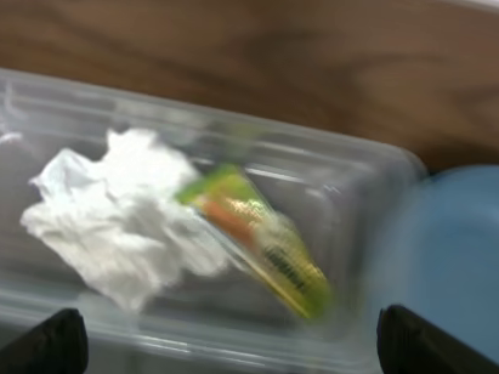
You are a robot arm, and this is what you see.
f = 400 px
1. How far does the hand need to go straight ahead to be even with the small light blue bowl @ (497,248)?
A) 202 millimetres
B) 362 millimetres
A) 202 millimetres
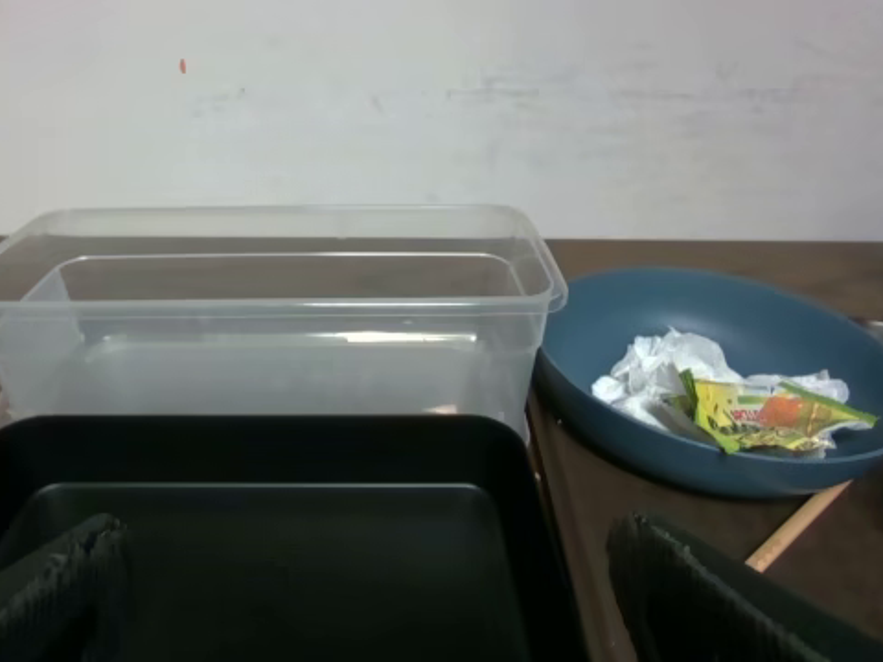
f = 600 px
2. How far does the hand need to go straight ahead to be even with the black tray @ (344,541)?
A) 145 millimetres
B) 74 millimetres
A) 145 millimetres
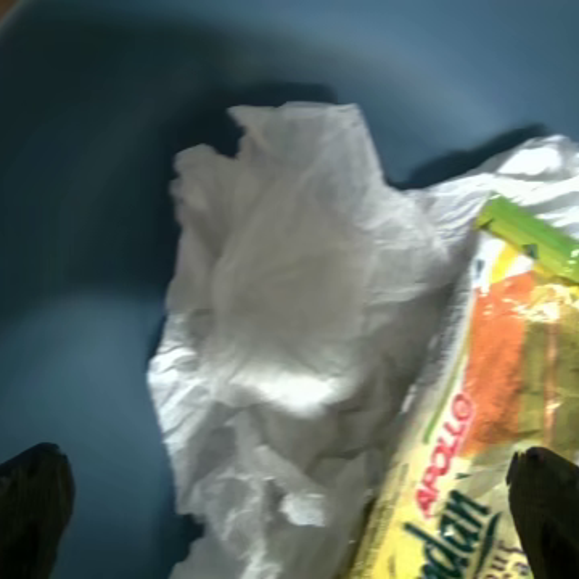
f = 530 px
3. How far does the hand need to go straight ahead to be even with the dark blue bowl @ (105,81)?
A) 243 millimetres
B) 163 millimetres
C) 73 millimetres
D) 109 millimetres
C) 73 millimetres
